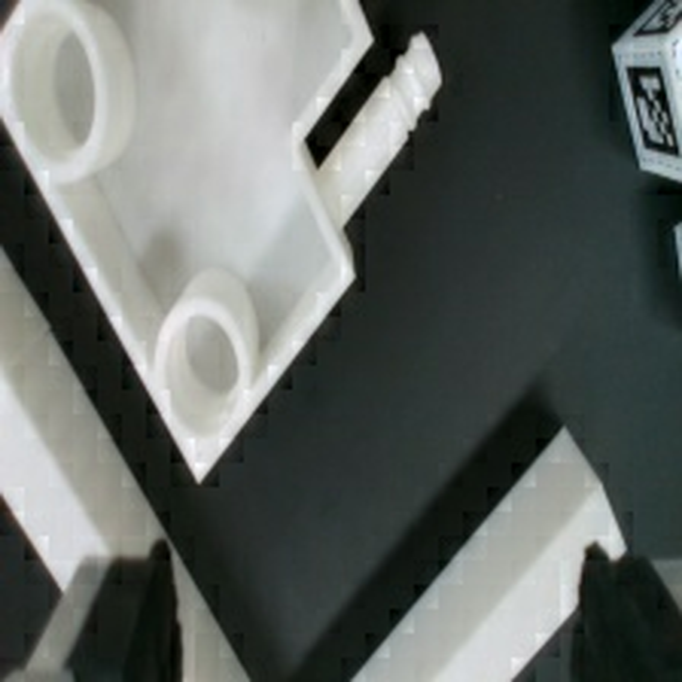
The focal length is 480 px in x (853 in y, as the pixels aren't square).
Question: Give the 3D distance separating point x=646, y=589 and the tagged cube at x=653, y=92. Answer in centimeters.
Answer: 13.7

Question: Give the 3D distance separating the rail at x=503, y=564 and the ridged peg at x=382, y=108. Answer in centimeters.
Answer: 11.5

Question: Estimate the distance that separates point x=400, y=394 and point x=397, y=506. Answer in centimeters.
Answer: 3.0

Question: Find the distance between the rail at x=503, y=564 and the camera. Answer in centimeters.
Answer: 19.8

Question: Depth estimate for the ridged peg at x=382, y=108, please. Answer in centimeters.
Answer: 16.5

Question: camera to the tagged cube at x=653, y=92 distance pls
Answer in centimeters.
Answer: 17.2

